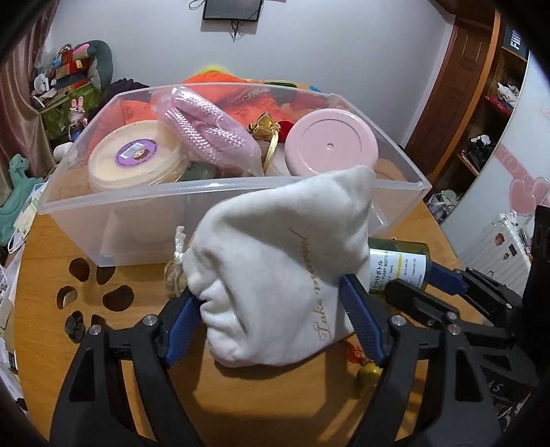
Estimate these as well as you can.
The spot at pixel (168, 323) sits 7 centimetres from the camera.
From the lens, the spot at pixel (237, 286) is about 8 centimetres away.
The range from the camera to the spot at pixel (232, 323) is 8 centimetres.
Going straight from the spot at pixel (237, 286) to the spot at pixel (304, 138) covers 10 centimetres.
